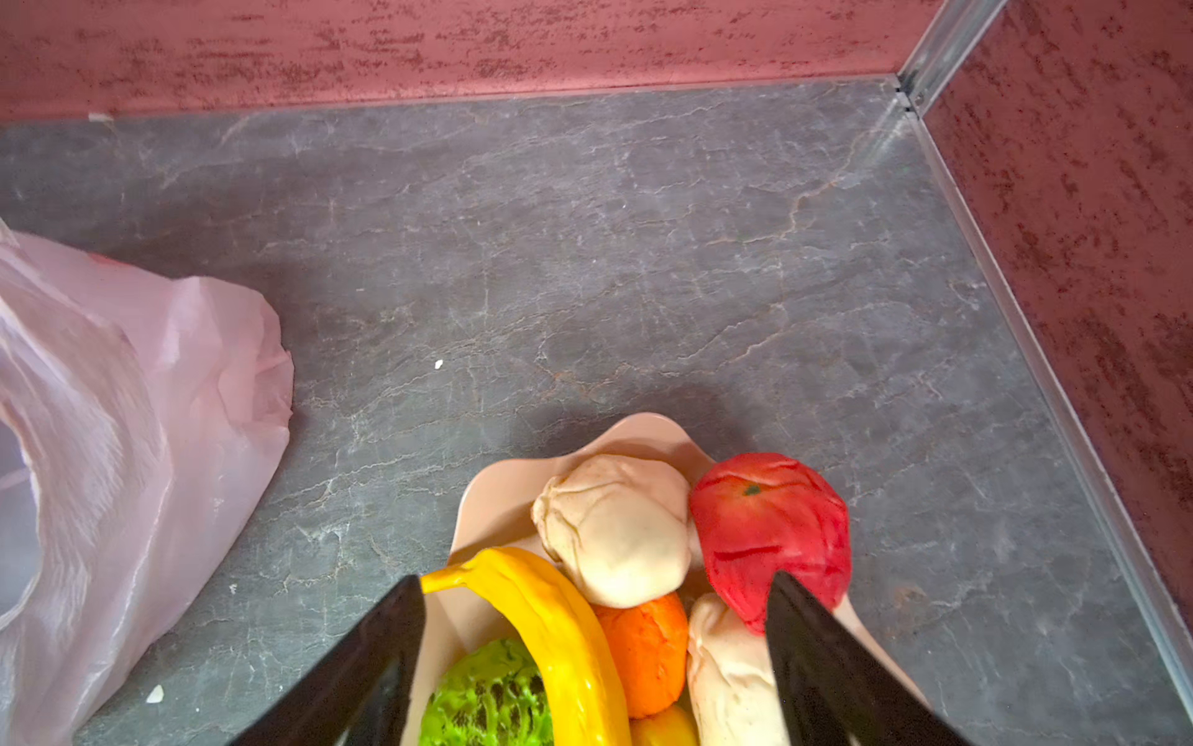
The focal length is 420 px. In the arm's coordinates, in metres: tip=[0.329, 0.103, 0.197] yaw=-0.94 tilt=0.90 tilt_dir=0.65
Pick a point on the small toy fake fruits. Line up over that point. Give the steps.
Small toy fake fruits: at (548, 607)
Where the gripper would land: (592, 586)
Error right in the image ~ -0.018 m
Error up in the image ~ -0.006 m
Image right, in the arm's axes = (cos(yaw), sin(yaw)) = (cos(-0.94), sin(-0.94)) = (0.590, -0.808)
Image up, in the arm's axes = (-sin(yaw), cos(yaw)) = (0.808, 0.590)
Move = error right * image right + error up * image up = -0.018 * (0.590, -0.808) + (-0.006) * (0.808, 0.590) = (-0.015, 0.011) m
New position = tip + move = (0.329, 0.103) + (-0.015, 0.011) = (0.314, 0.114) m
Length of the move = sqrt((-0.015)**2 + 0.011**2) = 0.019 m
Lined up before moving (within 0.02 m)? 0.019 < 0.02, so yes
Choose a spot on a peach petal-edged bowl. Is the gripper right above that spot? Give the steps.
Peach petal-edged bowl: at (498, 492)
Where the gripper would land: (592, 586)
Error right in the image ~ -0.051 m
Error up in the image ~ 0.044 m
Image right, in the arm's axes = (cos(yaw), sin(yaw)) = (cos(-0.94), sin(-0.94)) = (0.590, -0.808)
Image up, in the arm's axes = (-sin(yaw), cos(yaw)) = (0.808, 0.590)
Move = error right * image right + error up * image up = -0.051 * (0.590, -0.808) + 0.044 * (0.808, 0.590) = (0.005, 0.067) m
New position = tip + move = (0.329, 0.103) + (0.005, 0.067) = (0.334, 0.170) m
Length of the move = sqrt(0.005**2 + 0.067**2) = 0.067 m
Lined up (within 0.02 m)? 0.067 >= 0.02, so no
